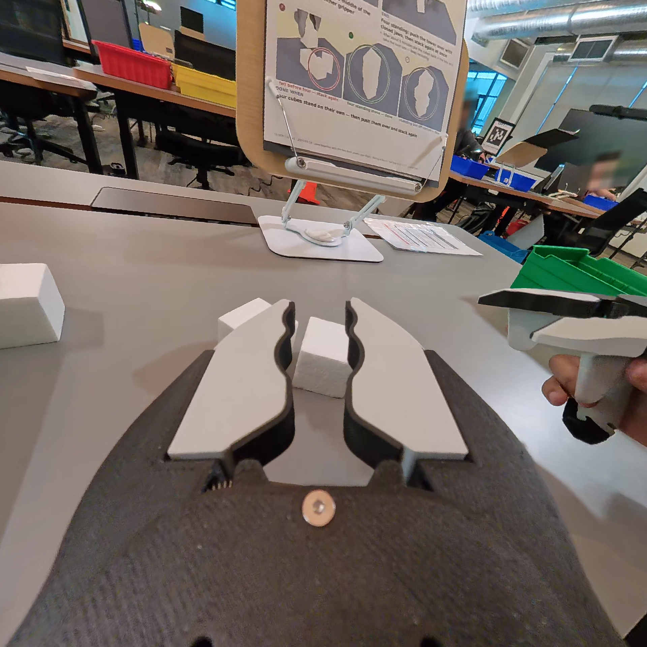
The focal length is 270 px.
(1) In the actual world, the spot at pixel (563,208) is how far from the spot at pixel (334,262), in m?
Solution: I'd say 3.185 m.
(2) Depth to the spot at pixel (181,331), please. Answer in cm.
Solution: Around 27.0 cm.
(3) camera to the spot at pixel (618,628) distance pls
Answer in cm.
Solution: The depth is 17.0 cm.
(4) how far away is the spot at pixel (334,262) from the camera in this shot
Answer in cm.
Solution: The depth is 47.7 cm.
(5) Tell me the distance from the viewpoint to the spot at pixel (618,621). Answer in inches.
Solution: The spot at pixel (618,621) sits about 6.8 in away.
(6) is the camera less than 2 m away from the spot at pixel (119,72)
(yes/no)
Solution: yes
